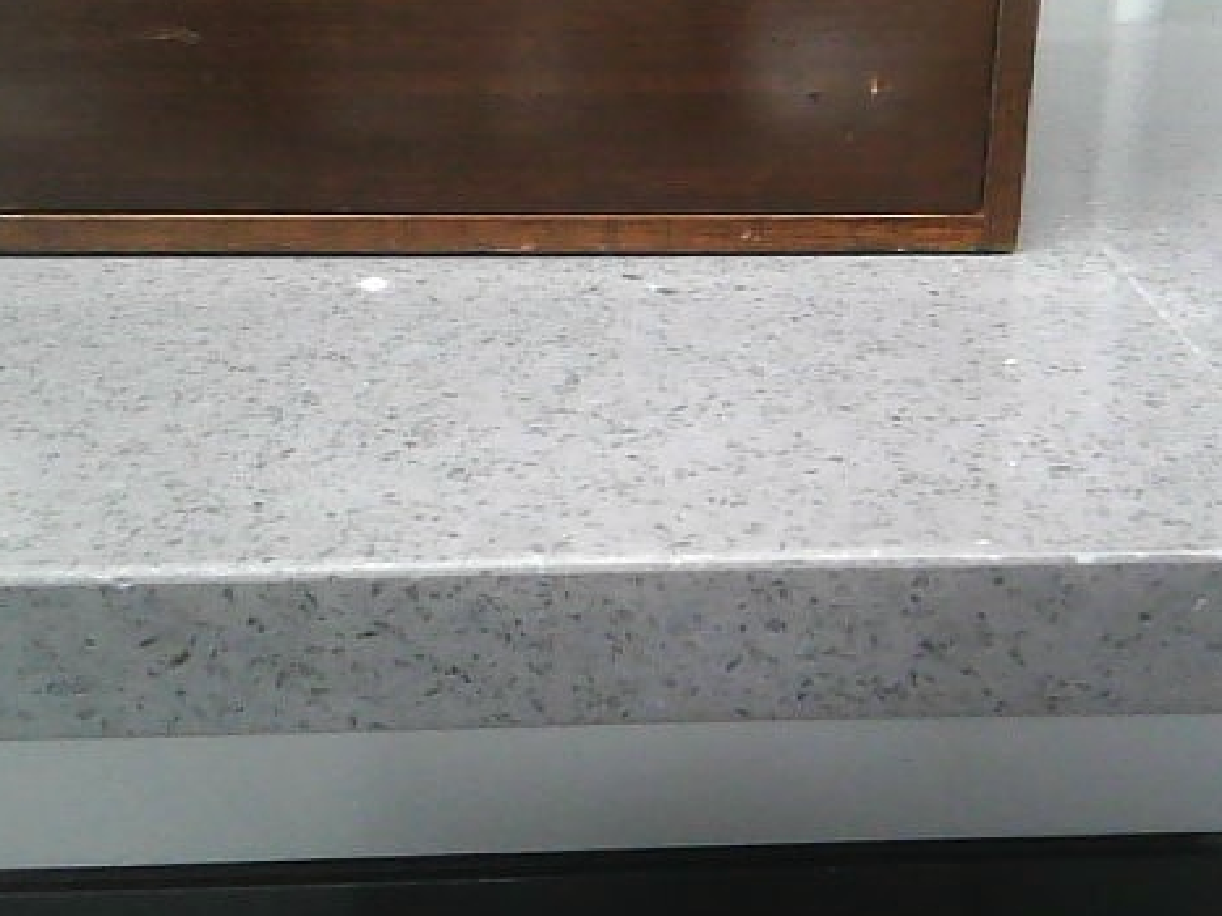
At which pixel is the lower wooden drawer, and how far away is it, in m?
(103, 51), 0.397 m
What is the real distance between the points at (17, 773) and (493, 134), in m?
0.22
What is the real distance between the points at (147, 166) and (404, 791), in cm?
22.8
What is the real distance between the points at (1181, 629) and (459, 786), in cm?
16.4
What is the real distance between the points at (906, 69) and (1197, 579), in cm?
19.7
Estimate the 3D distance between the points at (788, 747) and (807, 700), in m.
0.03
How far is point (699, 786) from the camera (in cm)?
30.0
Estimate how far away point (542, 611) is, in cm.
26.0
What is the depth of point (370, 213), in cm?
41.3
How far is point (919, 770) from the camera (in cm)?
30.2
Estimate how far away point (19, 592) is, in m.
0.25
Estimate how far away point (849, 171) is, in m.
0.41
